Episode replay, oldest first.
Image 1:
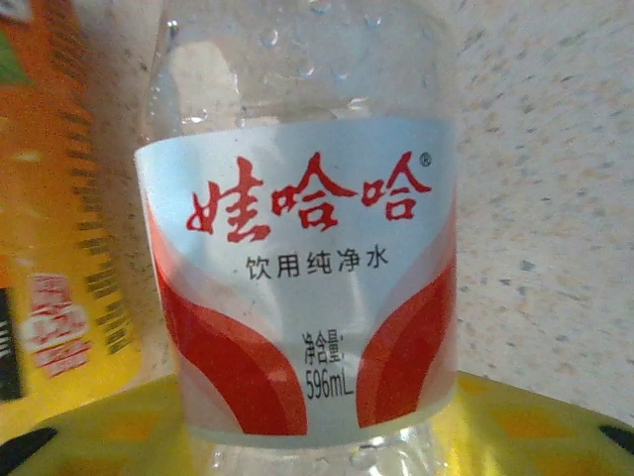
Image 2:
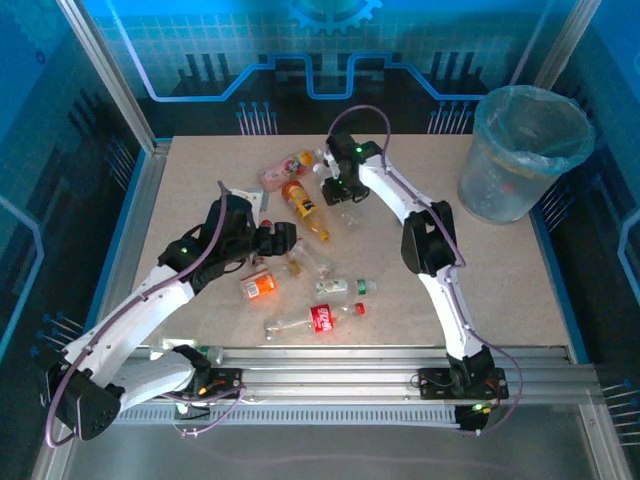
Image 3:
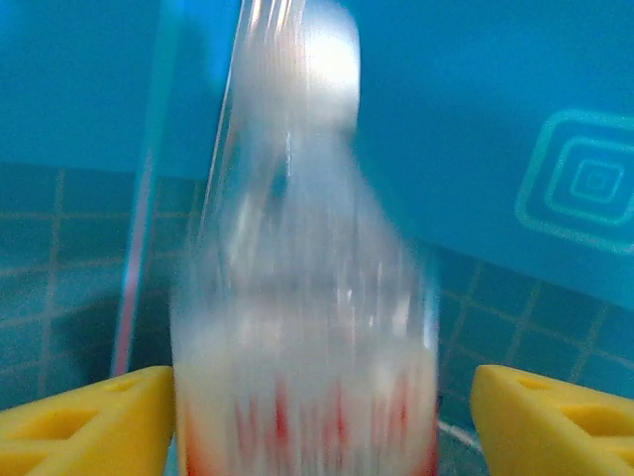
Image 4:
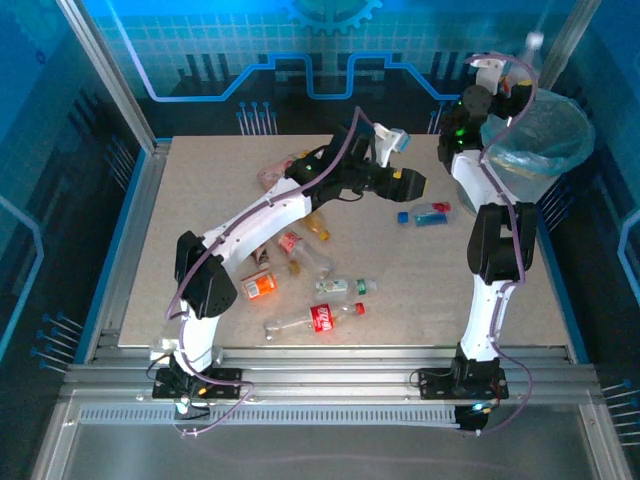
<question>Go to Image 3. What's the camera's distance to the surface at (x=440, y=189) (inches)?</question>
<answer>About 10.8 inches</answer>
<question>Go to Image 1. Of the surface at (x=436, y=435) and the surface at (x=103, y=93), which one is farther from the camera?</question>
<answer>The surface at (x=103, y=93)</answer>
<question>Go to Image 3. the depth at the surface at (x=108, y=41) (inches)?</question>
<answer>About 9.3 inches</answer>
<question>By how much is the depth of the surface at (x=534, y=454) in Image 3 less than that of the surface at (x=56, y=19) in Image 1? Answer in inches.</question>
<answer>2.1 inches</answer>
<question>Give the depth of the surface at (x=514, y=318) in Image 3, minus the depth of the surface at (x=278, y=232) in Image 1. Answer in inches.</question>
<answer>7.8 inches</answer>
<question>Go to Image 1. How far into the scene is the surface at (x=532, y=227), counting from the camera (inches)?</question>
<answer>About 5.2 inches</answer>
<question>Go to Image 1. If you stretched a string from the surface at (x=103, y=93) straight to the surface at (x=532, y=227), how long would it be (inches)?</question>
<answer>About 6.2 inches</answer>
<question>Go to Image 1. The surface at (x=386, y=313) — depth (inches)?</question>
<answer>About 2.5 inches</answer>
